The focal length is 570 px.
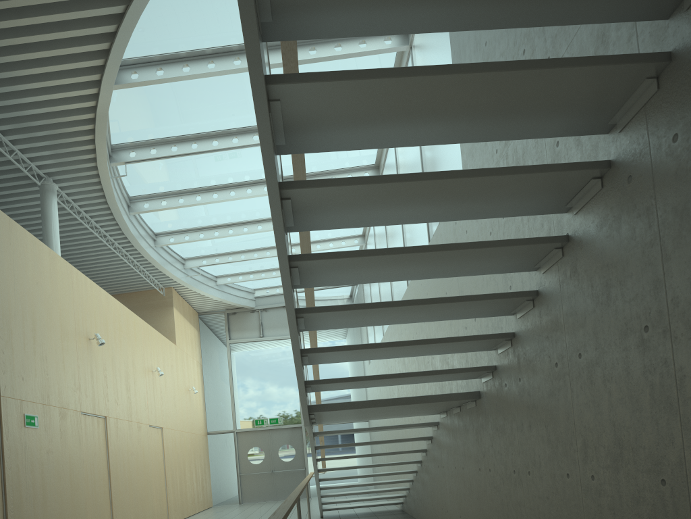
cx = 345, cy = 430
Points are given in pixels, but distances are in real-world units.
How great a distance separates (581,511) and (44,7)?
616 cm

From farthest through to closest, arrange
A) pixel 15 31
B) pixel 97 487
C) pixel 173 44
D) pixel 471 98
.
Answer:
pixel 97 487 → pixel 173 44 → pixel 15 31 → pixel 471 98

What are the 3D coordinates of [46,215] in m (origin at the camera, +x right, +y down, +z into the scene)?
(-4.07, -2.93, 7.82)

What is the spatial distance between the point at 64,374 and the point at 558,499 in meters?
6.49

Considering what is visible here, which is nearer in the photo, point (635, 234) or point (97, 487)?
point (635, 234)

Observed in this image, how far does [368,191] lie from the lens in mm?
2638

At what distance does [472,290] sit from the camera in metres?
4.99

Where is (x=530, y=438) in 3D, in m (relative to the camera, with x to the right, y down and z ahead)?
(1.26, 0.05, 3.92)

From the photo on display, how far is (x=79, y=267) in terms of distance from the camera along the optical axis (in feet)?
38.0

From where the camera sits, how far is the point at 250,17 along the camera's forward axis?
1.80m

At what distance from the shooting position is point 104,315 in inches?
360

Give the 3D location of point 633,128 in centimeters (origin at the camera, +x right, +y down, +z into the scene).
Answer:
(121, -127, 241)

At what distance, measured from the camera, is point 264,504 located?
15.7 meters

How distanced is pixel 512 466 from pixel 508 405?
1.53 ft

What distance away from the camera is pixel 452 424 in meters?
6.18

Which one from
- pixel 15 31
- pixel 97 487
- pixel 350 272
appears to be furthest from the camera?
pixel 97 487

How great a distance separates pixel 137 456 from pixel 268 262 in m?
6.72

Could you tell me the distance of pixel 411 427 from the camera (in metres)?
6.91

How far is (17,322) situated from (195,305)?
9.79 metres

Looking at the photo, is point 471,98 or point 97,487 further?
point 97,487

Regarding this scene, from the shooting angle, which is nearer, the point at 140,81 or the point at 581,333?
the point at 581,333

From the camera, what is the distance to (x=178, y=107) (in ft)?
24.9

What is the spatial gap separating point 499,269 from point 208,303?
13.6 meters
